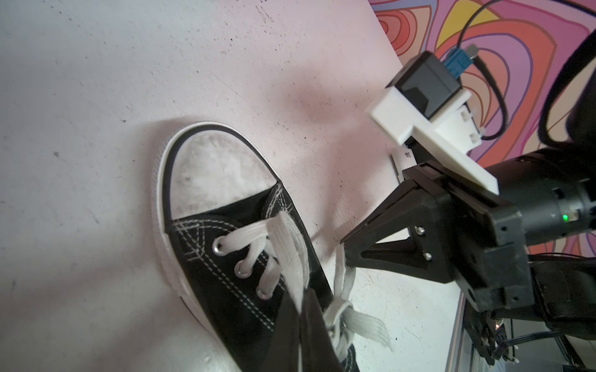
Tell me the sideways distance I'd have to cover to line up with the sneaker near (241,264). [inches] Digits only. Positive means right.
-1.2

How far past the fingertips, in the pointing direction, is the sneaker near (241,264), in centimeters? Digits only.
1.8

